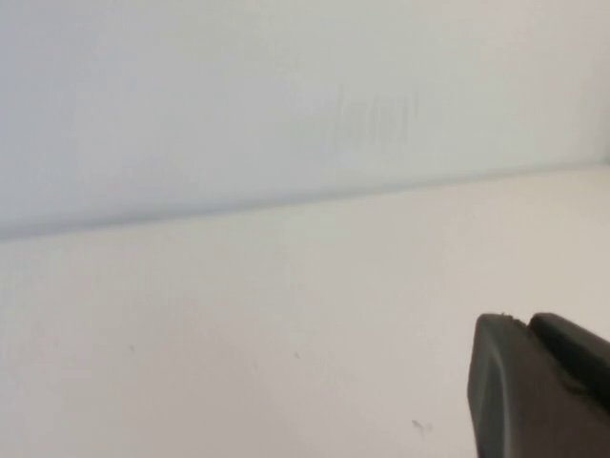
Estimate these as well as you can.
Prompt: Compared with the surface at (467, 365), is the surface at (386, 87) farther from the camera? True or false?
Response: true

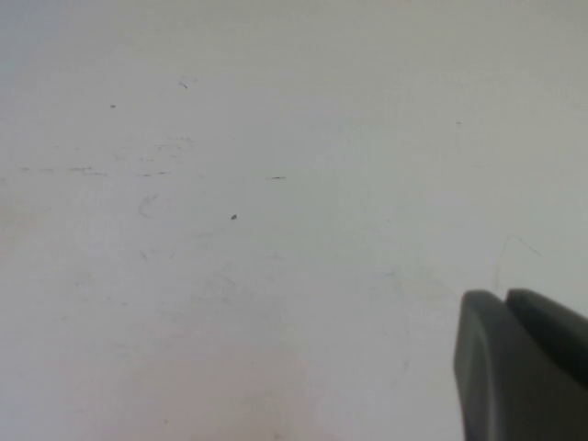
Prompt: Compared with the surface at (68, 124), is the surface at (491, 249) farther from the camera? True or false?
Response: false

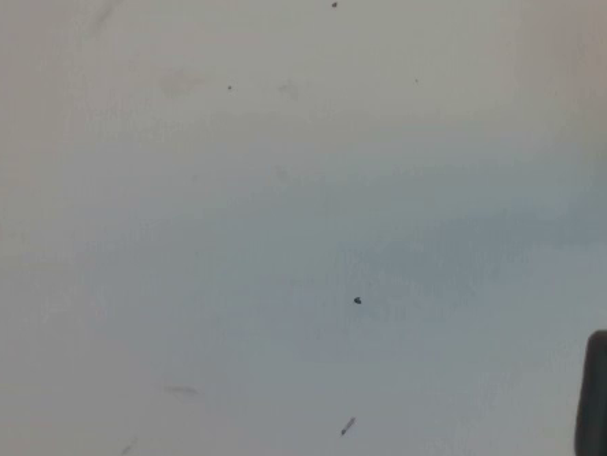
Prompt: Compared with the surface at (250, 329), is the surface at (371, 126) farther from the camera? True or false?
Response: true

